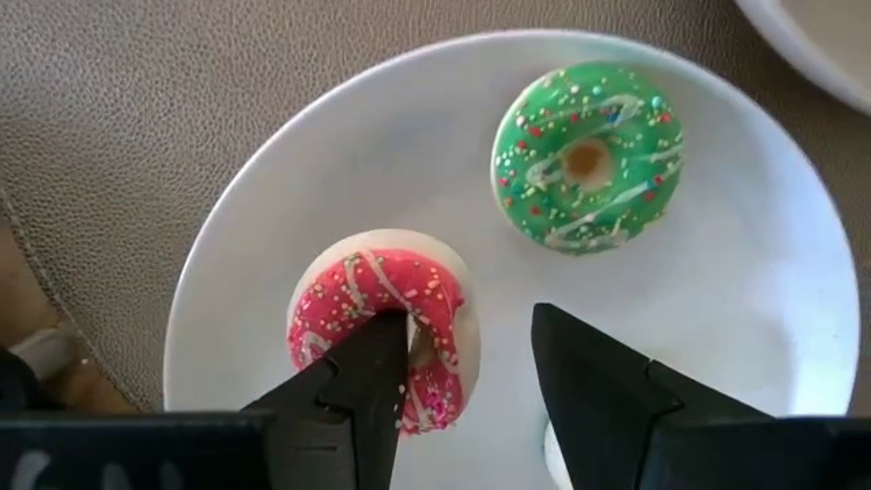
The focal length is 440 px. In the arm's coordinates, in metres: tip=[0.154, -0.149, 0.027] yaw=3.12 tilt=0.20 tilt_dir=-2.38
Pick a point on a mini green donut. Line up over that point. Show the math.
Mini green donut: pixel (588, 147)
Going straight down, the gripper lands at: (479, 326)
Offset right in the image ~ 0.031 m
Offset up in the image ~ 0.044 m
Image right, in the arm's axes = (cos(yaw), sin(yaw)) = (cos(3.12), sin(3.12)) = (-1.000, 0.022)
Image up, in the arm's axes = (-sin(yaw), cos(yaw)) = (-0.022, -1.000)
Move = offset right * image right + offset up * image up = 0.031 * (-1.000, 0.022) + 0.044 * (-0.022, -1.000) = (-0.032, -0.043) m
New position = tip + move = (0.154, -0.149) + (-0.032, -0.043) = (0.122, -0.192) m
Distance to move = sqrt((-0.032)**2 + (-0.043)**2) = 0.054 m
Already lined up (within 0.02 m)? 0.054 >= 0.02, so no
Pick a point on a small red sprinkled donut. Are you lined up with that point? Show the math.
Small red sprinkled donut: pixel (388, 270)
Going straight down, the gripper lands at: (479, 326)
Offset right in the image ~ -0.022 m
Offset up in the image ~ 0.017 m
Image right, in the arm's axes = (cos(yaw), sin(yaw)) = (cos(3.12), sin(3.12)) = (-1.000, 0.022)
Image up, in the arm's axes = (-sin(yaw), cos(yaw)) = (-0.022, -1.000)
Move = offset right * image right + offset up * image up = -0.022 * (-1.000, 0.022) + 0.017 * (-0.022, -1.000) = (0.022, -0.017) m
New position = tip + move = (0.154, -0.149) + (0.022, -0.017) = (0.176, -0.166) m
Distance to move = sqrt(0.022**2 + (-0.017)**2) = 0.028 m
Lined up (within 0.02 m)? 0.028 >= 0.02, so no
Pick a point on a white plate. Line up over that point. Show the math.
White plate: pixel (724, 291)
Going straight down, the gripper lands at: (479, 326)
Offset right in the image ~ 0.086 m
Offset up in the image ~ -0.002 m
Image right, in the arm's axes = (cos(yaw), sin(yaw)) = (cos(3.12), sin(3.12)) = (-1.000, 0.022)
Image up, in the arm's axes = (-sin(yaw), cos(yaw)) = (-0.022, -1.000)
Move = offset right * image right + offset up * image up = 0.086 * (-1.000, 0.022) + (-0.002) * (-0.022, -1.000) = (-0.086, 0.004) m
New position = tip + move = (0.154, -0.149) + (-0.086, 0.004) = (0.068, -0.145) m
Distance to move = sqrt((-0.086)**2 + 0.004**2) = 0.086 m
Already lined up (within 0.02 m)? 0.086 >= 0.02, so no
